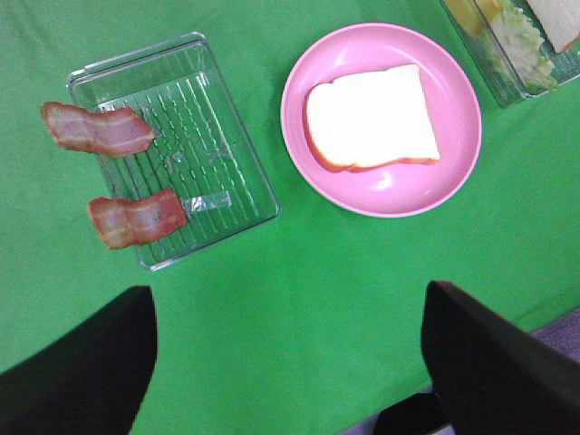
The bread slice located at (x=367, y=118) has a width of 129 mm.
Side to side, the width of the plate located at (x=401, y=189) is about 208 mm.
The z-distance from the camera to the plate located at (x=401, y=189) is 469 mm.
